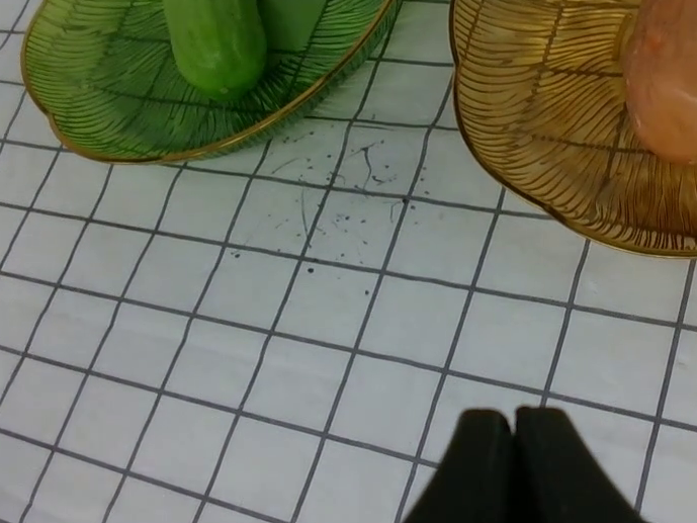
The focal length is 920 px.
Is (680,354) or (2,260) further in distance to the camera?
(2,260)

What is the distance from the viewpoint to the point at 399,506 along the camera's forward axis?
0.391 m

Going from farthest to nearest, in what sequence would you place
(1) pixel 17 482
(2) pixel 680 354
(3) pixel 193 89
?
(3) pixel 193 89, (1) pixel 17 482, (2) pixel 680 354

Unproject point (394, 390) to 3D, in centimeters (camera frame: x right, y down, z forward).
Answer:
(2.0, 5.8, 41.4)

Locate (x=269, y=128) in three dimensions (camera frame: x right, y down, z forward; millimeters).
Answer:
(-39, -66, 465)

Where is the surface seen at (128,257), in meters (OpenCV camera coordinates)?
(-0.117, -0.002, 0.521)

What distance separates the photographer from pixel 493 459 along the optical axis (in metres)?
0.098

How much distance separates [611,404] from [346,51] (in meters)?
0.249

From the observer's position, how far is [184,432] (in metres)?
0.457

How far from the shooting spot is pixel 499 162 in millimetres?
407

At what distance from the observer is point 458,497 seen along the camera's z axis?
91 millimetres

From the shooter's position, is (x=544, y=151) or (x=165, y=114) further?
(x=165, y=114)

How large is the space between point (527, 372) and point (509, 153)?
0.103 meters

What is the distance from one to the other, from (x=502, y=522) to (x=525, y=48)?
15.42 inches

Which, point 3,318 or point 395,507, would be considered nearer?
point 395,507

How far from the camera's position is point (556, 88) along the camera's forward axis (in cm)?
43.6

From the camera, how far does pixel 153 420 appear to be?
0.468 meters

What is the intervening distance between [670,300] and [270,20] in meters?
0.295

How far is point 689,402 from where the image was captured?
351 mm

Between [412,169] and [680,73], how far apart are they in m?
0.152

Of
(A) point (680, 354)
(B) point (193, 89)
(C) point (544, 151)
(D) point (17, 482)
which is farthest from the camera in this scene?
(B) point (193, 89)

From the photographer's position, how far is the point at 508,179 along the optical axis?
39.4cm

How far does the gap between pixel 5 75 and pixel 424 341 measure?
1.218ft
